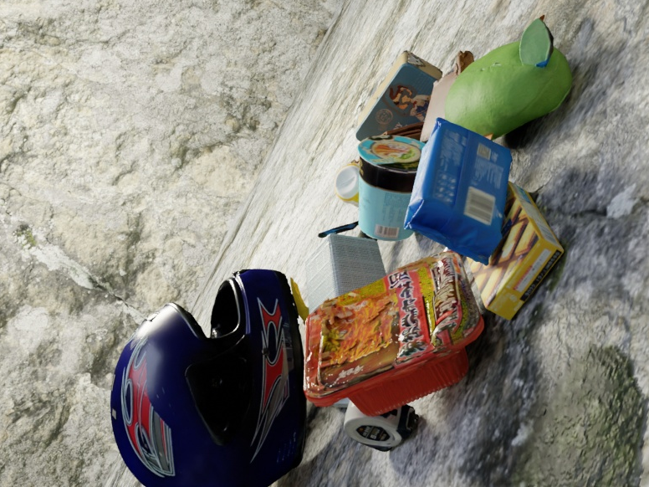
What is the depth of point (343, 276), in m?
0.97
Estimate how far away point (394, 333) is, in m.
0.74
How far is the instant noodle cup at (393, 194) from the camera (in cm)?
104.6
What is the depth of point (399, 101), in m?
1.27
